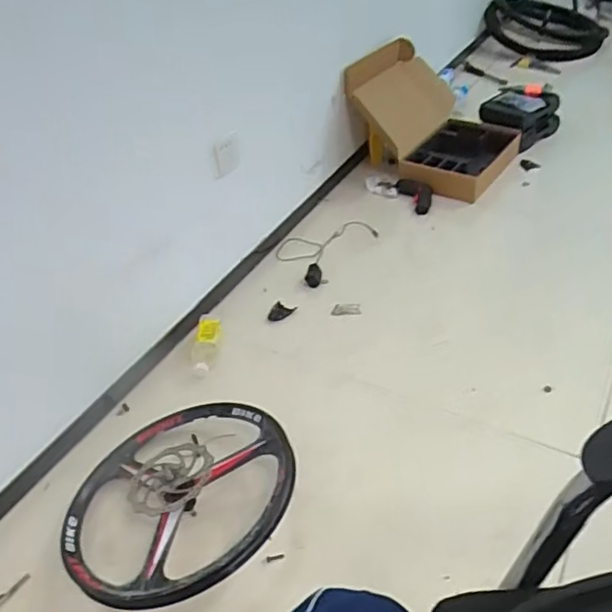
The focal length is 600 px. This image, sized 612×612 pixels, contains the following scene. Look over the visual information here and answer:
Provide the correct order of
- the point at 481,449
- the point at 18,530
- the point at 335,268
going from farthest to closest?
1. the point at 335,268
2. the point at 481,449
3. the point at 18,530

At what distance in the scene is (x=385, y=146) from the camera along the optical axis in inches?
81.18

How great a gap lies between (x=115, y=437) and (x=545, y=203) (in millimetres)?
1394

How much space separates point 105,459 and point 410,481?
1.973 ft

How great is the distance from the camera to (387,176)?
2005 mm

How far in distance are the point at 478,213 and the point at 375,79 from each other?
574 millimetres

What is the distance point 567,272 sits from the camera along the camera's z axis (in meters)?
1.525

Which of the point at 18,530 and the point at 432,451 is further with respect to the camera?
the point at 432,451

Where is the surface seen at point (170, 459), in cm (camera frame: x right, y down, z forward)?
(-24.3, 27.6, 108.2)

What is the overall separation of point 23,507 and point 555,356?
3.596 feet

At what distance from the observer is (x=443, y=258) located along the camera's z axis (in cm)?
169.4

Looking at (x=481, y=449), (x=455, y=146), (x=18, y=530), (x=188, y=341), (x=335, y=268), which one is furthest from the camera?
(x=455, y=146)

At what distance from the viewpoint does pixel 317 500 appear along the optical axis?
1128 mm

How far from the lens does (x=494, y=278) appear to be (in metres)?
1.651

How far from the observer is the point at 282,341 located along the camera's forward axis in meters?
1.428

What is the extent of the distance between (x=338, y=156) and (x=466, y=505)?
127.6 centimetres

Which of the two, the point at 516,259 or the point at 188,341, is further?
the point at 516,259

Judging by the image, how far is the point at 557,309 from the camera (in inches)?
56.52

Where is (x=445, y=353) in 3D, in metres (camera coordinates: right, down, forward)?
(0.312, 0.105, 1.334)

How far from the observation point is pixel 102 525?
1.097 m

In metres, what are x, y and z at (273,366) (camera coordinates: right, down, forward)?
(-0.073, 0.138, 1.363)

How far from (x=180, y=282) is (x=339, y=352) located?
0.399 metres
